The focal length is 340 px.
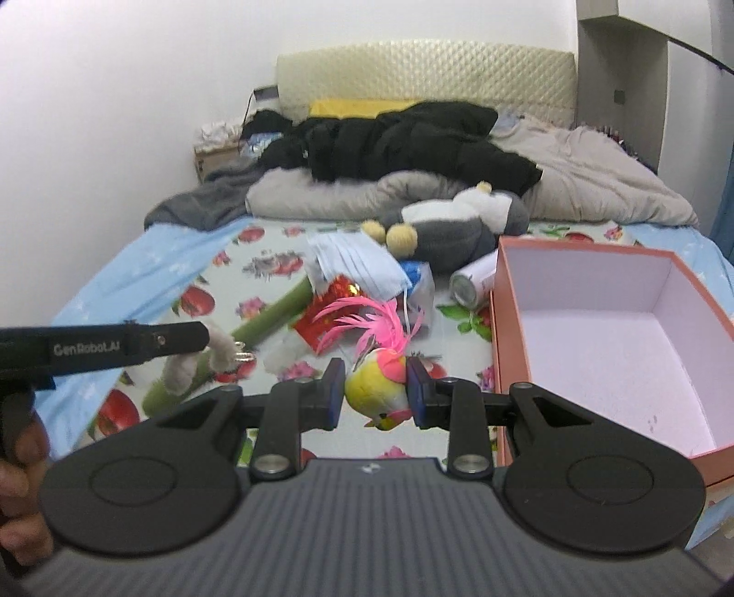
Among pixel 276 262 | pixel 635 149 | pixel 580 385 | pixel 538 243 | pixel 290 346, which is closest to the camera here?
pixel 580 385

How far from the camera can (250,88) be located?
183.8 cm

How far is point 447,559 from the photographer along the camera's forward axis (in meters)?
0.04

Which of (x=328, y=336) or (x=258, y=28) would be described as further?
(x=258, y=28)

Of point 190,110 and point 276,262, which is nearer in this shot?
point 276,262

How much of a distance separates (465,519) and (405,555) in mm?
12

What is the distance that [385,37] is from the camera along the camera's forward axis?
1.62m

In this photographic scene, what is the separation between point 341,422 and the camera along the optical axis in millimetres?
355

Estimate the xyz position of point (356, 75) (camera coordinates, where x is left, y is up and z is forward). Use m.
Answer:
(0.095, 1.209, 1.708)

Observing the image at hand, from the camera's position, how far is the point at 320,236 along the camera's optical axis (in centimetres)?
51.8

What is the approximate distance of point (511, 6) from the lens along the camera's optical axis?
4.529 feet

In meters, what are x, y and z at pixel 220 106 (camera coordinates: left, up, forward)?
(0.963, 1.120, 1.784)

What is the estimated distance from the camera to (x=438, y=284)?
0.56 metres

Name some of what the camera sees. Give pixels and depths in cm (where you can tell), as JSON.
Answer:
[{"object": "grey plush animal", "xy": [459, 230], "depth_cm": 51.4}, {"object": "feathered bird toy", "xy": [376, 384], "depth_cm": 12.9}, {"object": "can", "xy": [468, 285], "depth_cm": 48.1}, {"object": "fruit-print sheet", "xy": [275, 267], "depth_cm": 63.8}, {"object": "open orange box", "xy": [505, 322]}]

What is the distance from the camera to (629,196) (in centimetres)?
69.2

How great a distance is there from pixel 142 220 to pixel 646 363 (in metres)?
1.90

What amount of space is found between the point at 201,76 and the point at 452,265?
193.6 centimetres

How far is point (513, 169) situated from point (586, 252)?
30.5cm
